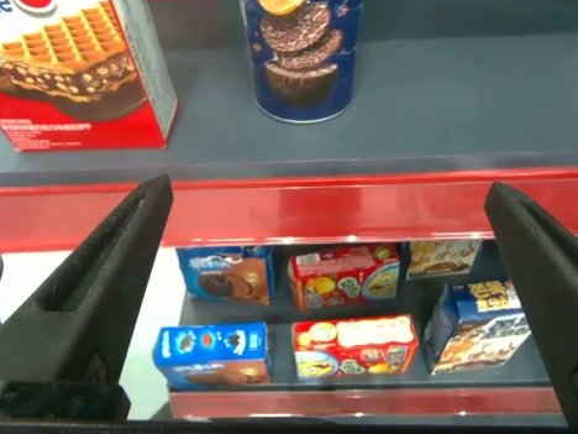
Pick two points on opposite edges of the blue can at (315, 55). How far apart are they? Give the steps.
True span ≈ 6.2 cm
Edges: (251, 55), (356, 55)
Apparent span = 356 - 251 = 105 px
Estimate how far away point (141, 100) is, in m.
0.23
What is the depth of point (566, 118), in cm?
24.7
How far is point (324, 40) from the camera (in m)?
0.22
